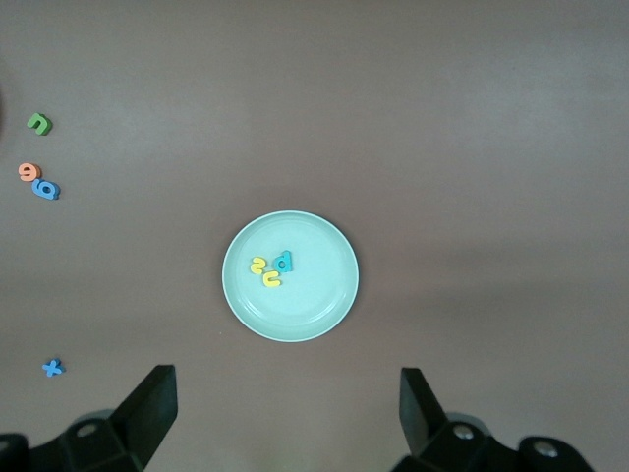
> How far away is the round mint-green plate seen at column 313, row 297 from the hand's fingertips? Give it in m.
roughly 0.42 meters
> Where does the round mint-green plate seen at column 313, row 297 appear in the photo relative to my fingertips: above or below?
above
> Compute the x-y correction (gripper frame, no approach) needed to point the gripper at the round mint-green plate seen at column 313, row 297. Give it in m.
right 0.01 meters, down 0.08 meters
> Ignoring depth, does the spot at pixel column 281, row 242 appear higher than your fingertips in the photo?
yes
